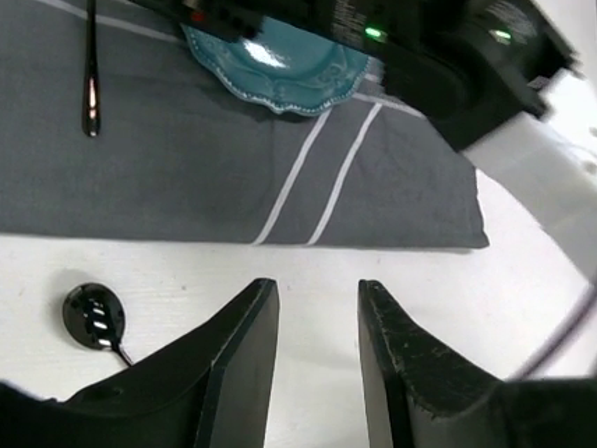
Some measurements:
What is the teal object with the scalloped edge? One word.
Plate
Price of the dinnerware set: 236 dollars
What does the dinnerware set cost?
236 dollars
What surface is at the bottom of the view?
A white tabletop
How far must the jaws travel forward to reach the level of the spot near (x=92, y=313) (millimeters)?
~103 mm.
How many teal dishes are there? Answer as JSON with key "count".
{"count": 1}
